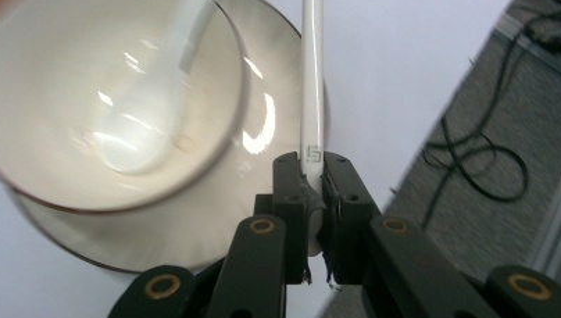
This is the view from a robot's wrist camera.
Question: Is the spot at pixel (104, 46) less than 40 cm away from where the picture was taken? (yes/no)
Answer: yes

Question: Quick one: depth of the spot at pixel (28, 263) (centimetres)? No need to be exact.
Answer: roughly 18 cm

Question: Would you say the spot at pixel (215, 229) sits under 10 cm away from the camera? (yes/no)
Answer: no

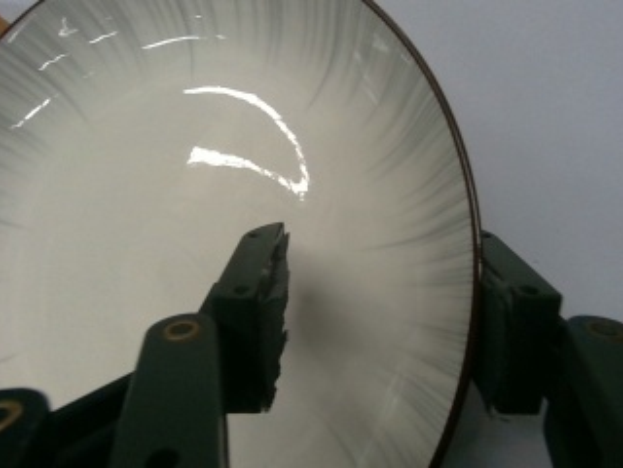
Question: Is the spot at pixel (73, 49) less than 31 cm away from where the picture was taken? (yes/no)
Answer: yes

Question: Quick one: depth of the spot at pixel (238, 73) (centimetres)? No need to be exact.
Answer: roughly 13 cm

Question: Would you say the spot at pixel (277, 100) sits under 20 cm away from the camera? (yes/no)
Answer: yes

